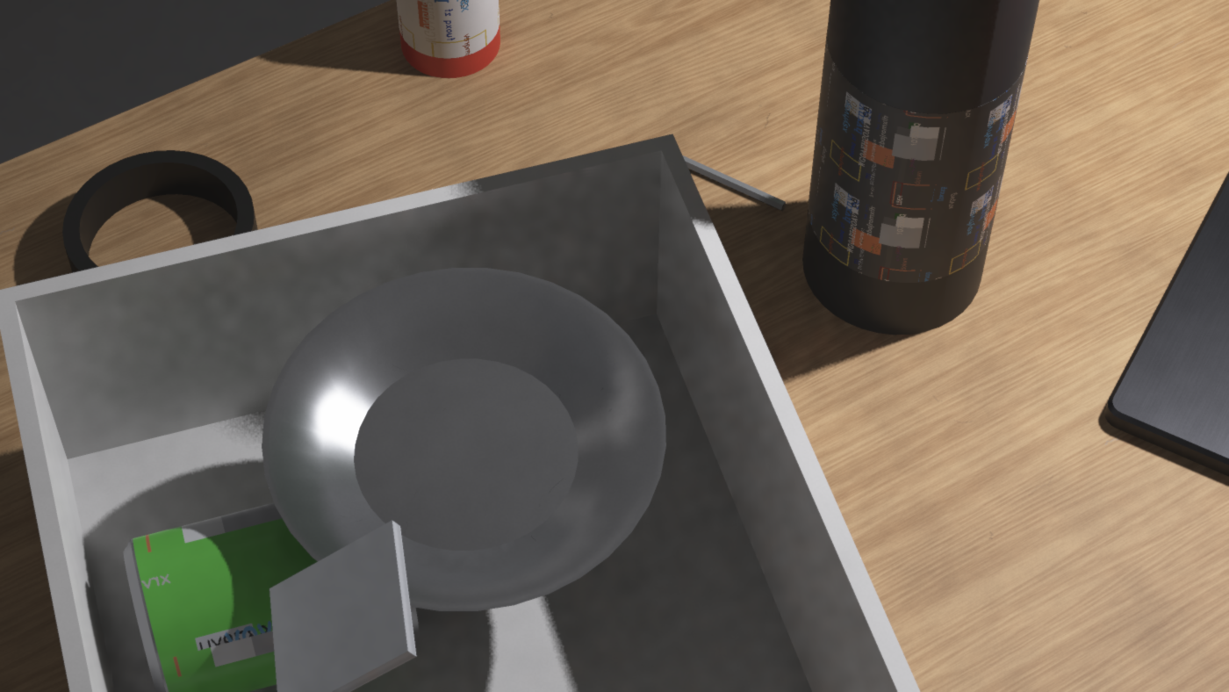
Q1. Along the viewing direction, how far away is the spot at (630,386)? (in centimetres) Tell me briefly.
A1. Estimated at 96.2 cm.

Q2. Along the viewing direction, how far away is the spot at (534,224)? (in centimetres) Tell me briefly.
A2. Estimated at 102.2 cm.

Q3. Along the viewing direction, how far away is the plate at (467,434)? (in centimetres) Tell me briefly.
A3. Estimated at 96.3 cm.

